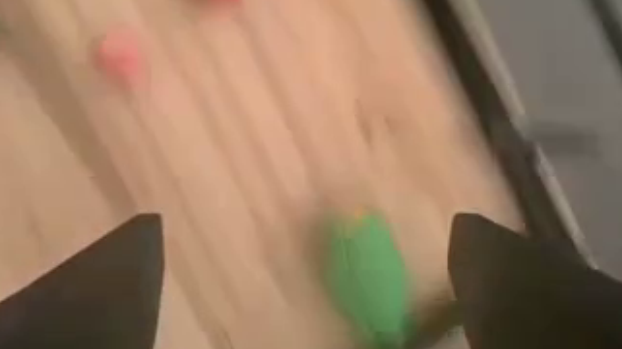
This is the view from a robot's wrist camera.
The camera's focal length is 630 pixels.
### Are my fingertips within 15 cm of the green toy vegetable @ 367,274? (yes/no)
No.

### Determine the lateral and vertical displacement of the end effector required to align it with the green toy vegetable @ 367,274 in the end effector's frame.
6.5 cm to the right, then 19.4 cm down.

